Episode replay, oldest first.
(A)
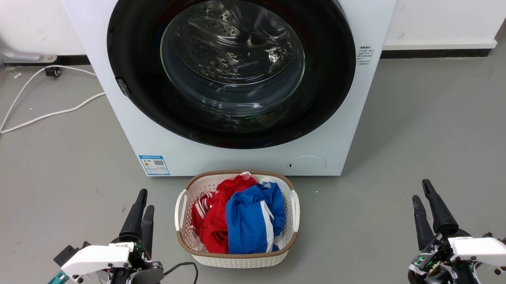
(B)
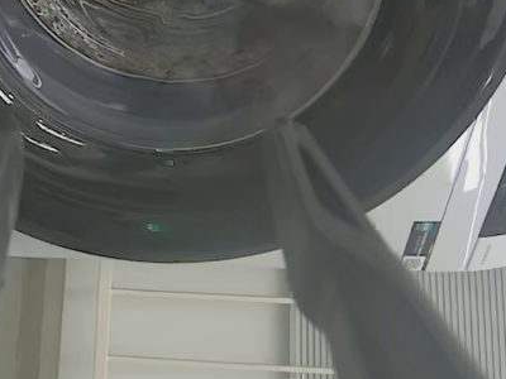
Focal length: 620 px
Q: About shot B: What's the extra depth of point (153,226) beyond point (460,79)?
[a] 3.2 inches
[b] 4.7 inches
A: a
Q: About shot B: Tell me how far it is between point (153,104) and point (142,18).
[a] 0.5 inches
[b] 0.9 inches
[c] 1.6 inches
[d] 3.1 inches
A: d
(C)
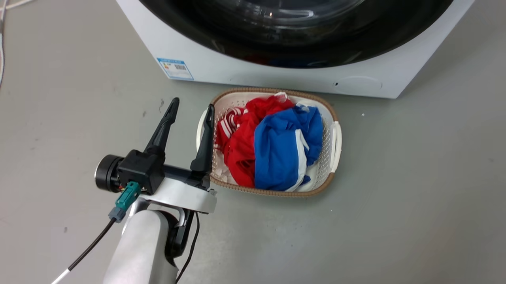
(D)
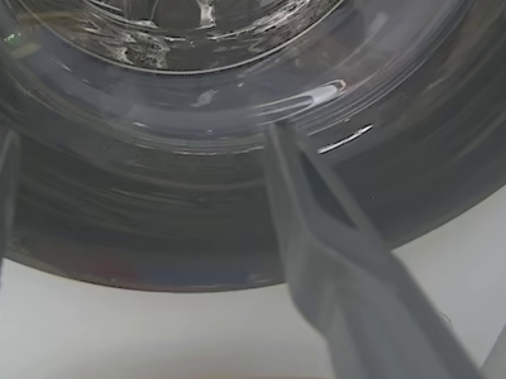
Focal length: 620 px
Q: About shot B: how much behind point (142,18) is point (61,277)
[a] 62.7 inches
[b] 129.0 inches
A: a
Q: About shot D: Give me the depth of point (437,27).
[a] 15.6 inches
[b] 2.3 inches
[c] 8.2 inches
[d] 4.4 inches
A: a
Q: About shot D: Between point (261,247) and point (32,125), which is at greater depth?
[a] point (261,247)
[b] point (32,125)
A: a
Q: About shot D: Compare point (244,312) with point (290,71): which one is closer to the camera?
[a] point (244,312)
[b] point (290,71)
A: b
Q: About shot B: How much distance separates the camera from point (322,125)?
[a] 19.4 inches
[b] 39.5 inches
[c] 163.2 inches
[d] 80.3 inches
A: a
